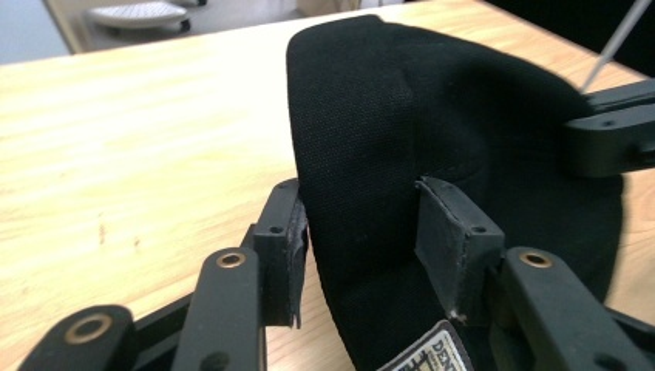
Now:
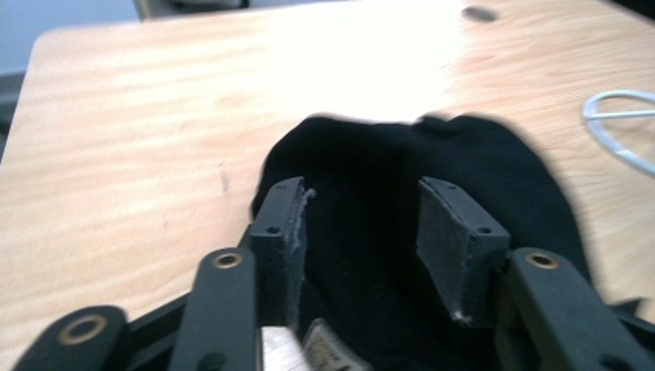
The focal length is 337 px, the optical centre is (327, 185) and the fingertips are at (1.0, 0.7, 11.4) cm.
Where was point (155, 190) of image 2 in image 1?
[17, 254]
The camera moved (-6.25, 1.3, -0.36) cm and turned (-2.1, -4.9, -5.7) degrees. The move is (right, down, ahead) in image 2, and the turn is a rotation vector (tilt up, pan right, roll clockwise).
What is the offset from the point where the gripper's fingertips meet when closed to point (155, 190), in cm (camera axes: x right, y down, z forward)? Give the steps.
In image 1: (17, 254)
Lens distortion: small
Without the rotation = (17, 254) rotated by (2.1, 4.9, 5.7) degrees = (64, 210)
Disparity in x = 64 - 155 = -91 px
Pixels from centre = 64 - 327 = -263 px
Depth = (focal length * move right - pixels from centre * move ahead) / disparity = (337 * (-6.25) - (-263) * (-0.36)) / (-91) = (-2106.25 - 94.68) / (-91) = -2200.93 / (-91) = 24.2 cm
Right of the camera ~ -12.5 cm
Down from the camera ~ 0.4 cm
From the fingertips = (right, down, depth) - fingertips = (-12.5, 0.4, 24.2) - (1.0, 0.7, 11.4) = (-13.5, -0.3, 12.8) cm
Between the fingers? no
